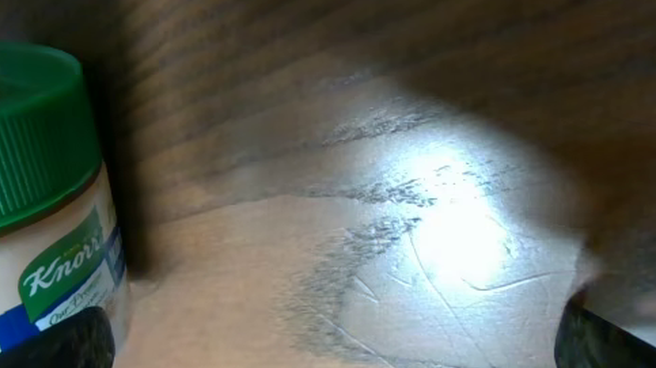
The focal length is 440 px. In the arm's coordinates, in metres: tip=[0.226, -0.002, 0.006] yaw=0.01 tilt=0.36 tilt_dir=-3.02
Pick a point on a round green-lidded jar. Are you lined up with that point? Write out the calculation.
Round green-lidded jar: pixel (11, 255)
Going straight down, the gripper lands at: (358, 287)
Gap right in the image: about -0.058 m
Gap up in the image: about 0.024 m
Image right, in the arm's axes = (cos(yaw), sin(yaw)) = (cos(0.01), sin(0.01)) = (1.000, 0.010)
Image up, in the arm's axes = (-sin(yaw), cos(yaw)) = (-0.010, 1.000)
Move = gap right * image right + gap up * image up = -0.058 * (1.000, 0.010) + 0.024 * (-0.010, 1.000) = (-0.058, 0.023) m
Target = tip + move = (0.226, -0.002) + (-0.058, 0.023) = (0.168, 0.021) m
Length of the move = sqrt((-0.058)^2 + 0.023^2) = 0.062 m
Lined up (within 0.02 m)? 0.062 >= 0.02, so no
